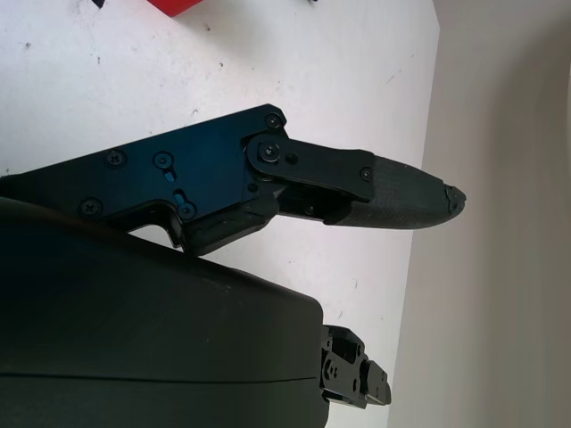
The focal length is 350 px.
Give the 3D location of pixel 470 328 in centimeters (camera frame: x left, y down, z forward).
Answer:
(-31.0, 19.8, 60.7)

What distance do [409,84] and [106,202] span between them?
0.659 m

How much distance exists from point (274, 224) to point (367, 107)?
25.8 centimetres

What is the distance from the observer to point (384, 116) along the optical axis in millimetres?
538

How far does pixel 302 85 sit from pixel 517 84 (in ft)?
2.138

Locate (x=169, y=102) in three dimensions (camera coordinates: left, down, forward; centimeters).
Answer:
(7.9, -7.2, 22.3)

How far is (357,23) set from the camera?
453 millimetres

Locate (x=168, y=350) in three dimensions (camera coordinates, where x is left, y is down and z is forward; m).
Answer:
(0.022, 0.024, 0.062)

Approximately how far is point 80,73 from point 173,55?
0.209 ft

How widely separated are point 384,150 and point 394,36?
198 millimetres

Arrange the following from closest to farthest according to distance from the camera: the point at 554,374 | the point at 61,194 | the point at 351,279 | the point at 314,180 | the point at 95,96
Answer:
the point at 61,194
the point at 314,180
the point at 95,96
the point at 351,279
the point at 554,374

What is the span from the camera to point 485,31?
0.832 metres

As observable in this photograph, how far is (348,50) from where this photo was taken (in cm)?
43.2

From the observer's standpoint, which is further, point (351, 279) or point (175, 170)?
point (351, 279)

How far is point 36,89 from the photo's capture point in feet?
0.536

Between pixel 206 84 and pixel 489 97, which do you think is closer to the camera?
pixel 206 84

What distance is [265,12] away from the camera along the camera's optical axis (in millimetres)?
301

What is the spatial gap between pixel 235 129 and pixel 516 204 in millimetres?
722

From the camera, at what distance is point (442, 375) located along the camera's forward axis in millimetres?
601

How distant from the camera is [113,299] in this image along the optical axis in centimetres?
5.6

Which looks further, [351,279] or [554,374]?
[554,374]

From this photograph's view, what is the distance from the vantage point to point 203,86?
247mm

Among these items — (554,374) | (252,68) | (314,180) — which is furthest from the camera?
(554,374)
